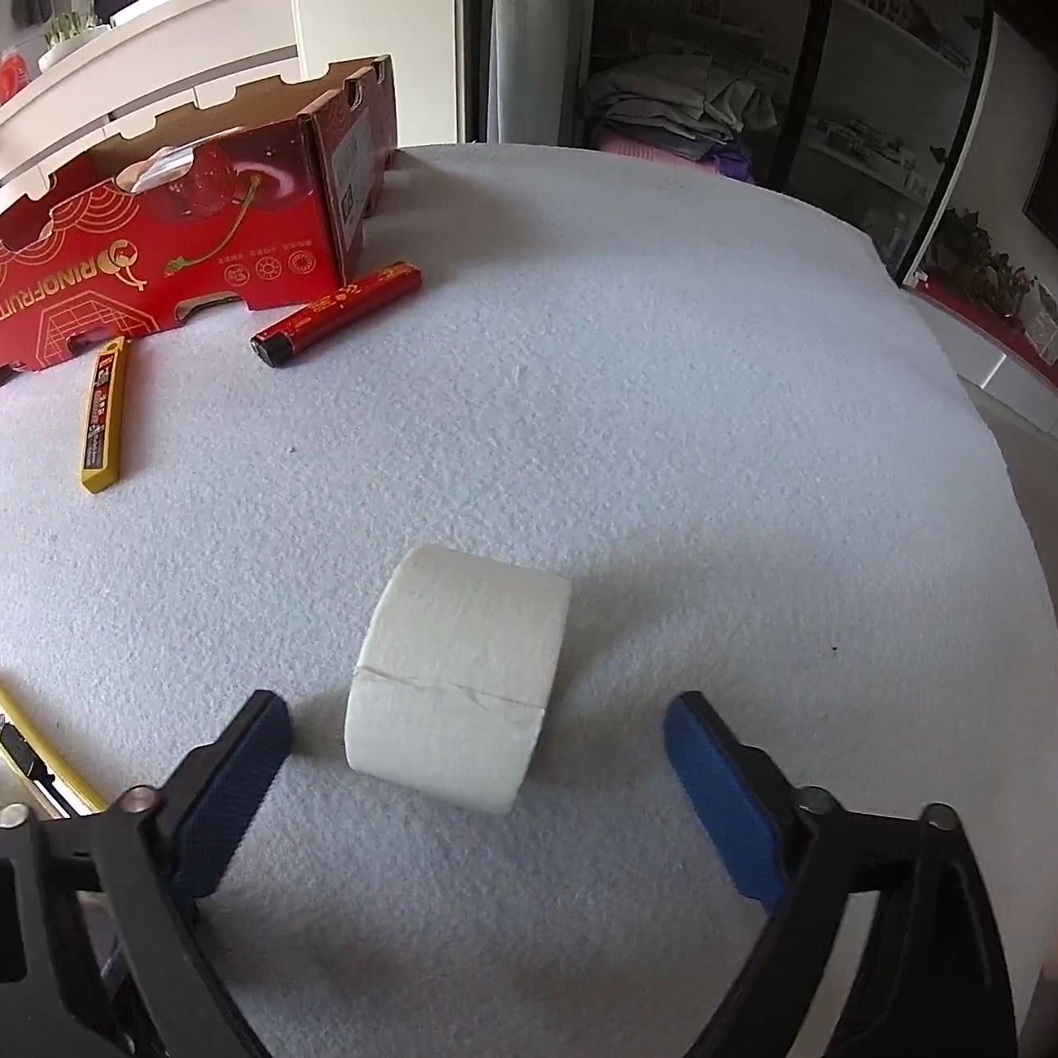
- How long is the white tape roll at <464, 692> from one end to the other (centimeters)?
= 4.3
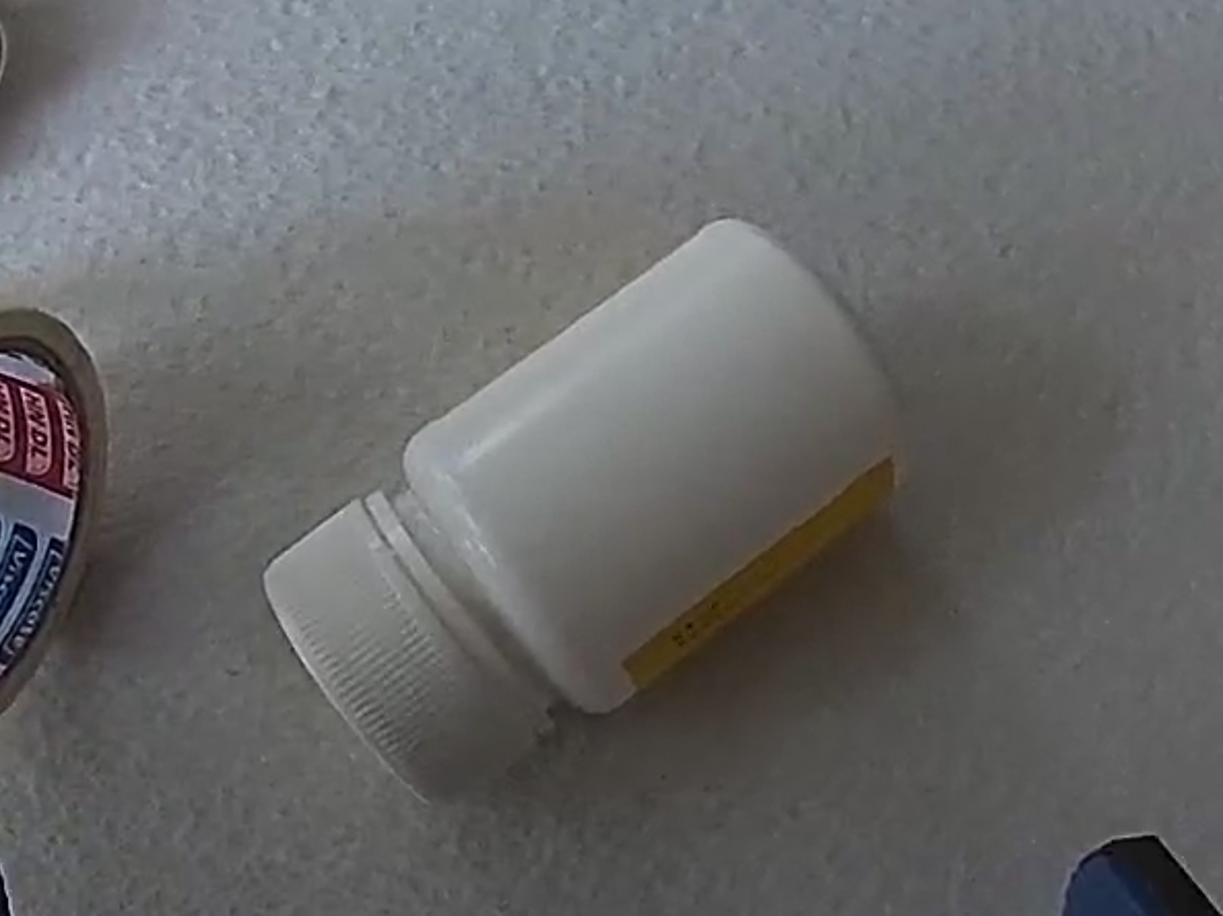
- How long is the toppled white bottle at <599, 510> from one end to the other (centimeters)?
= 6.3
